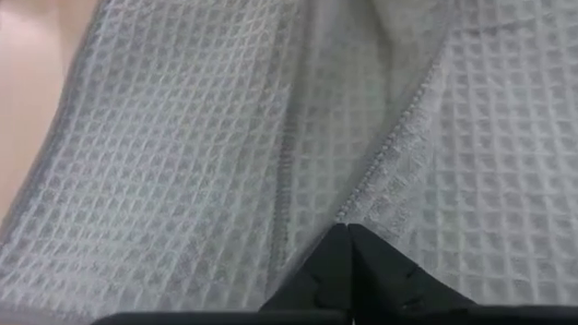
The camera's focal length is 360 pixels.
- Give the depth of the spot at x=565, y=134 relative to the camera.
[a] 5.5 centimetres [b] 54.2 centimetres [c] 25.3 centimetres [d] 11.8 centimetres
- d
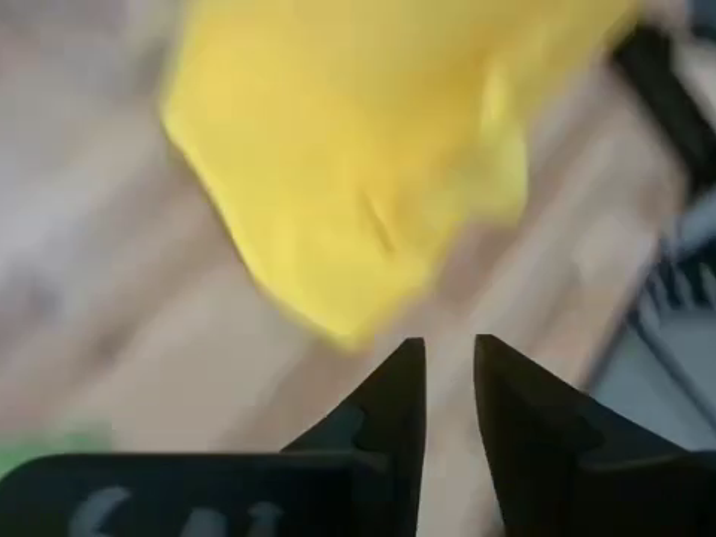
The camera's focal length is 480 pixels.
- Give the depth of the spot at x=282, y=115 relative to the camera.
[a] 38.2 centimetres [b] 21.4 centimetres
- a
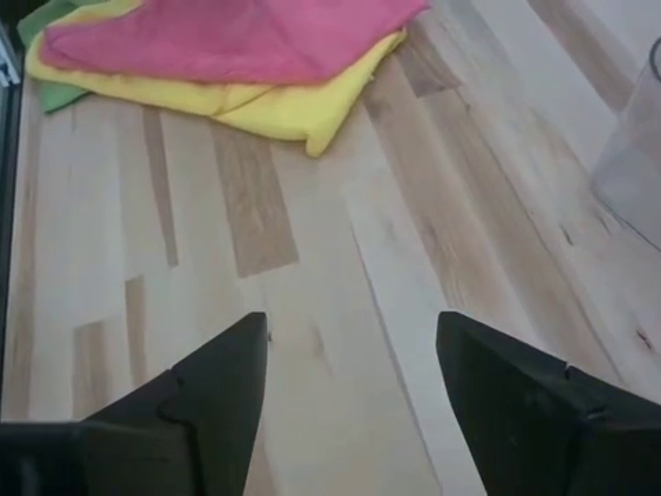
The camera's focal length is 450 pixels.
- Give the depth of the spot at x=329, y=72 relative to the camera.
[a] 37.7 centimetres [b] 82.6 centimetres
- a
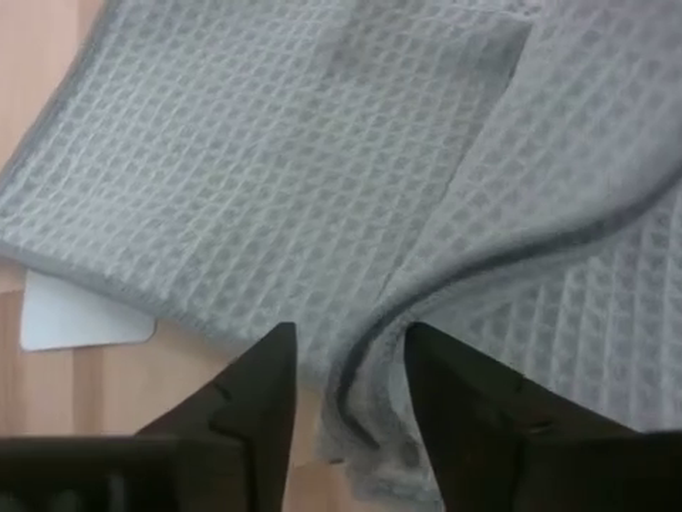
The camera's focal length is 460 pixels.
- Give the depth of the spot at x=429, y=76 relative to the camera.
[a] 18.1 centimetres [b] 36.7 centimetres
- a
